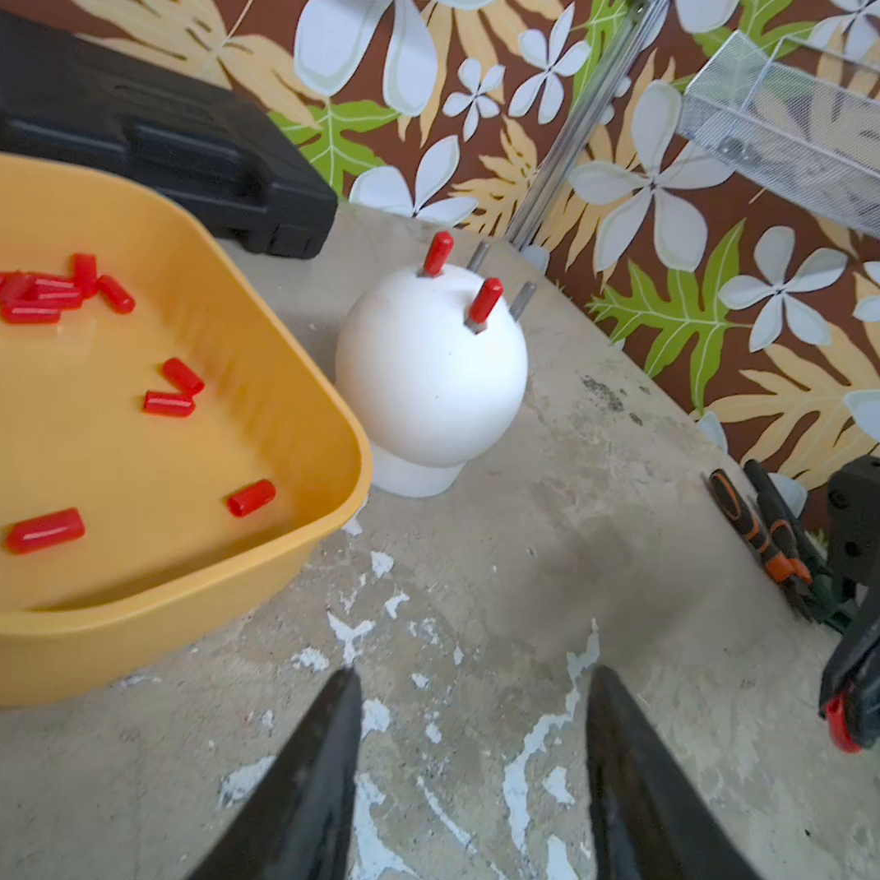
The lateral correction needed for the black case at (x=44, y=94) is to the left.
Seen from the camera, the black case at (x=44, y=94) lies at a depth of 0.34 m.
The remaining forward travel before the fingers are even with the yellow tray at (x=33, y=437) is 0.14 m.
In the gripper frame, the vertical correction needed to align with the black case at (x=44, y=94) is 0.08 m up.
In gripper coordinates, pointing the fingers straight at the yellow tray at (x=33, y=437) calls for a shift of 0.20 m to the left and 0.04 m down.
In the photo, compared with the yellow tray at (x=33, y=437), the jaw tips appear lower.
